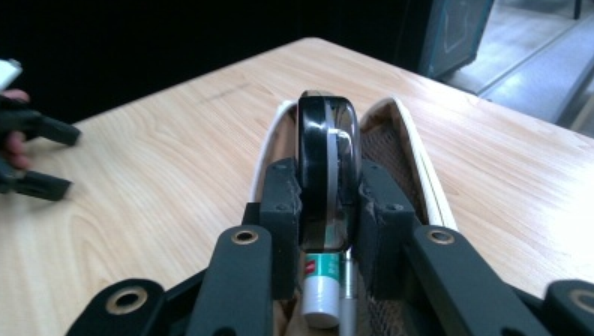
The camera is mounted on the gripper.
Could you estimate how far the spot at pixel (276, 33) is from the camera? I need it in metres. Digits only.
1.290
Can you tell if the green-and-white tube seen at (320, 287) is closer to the camera than the spot at pixel (3, 62)? Answer yes or no.
Yes
Camera-to-spot at pixel (396, 254) range? I need it in metres. Digits only.
0.077
I'd like to know the distance between the green-and-white tube seen at (320, 287) and the spot at pixel (104, 281). I need it in metres. Digits only.
0.173
Is the spot at pixel (104, 281) at a shallower depth than the spot at pixel (503, 68)? Answer yes or no.
Yes
The spot at pixel (396, 254) from the spot at pixel (267, 11), distance? I need it in metres. Digits only.
1.295
When you look at this photo, can you tell me which of the two, the spot at pixel (560, 12) or the spot at pixel (267, 11), is positioned farther away from the camera that took it?
spot at pixel (560, 12)
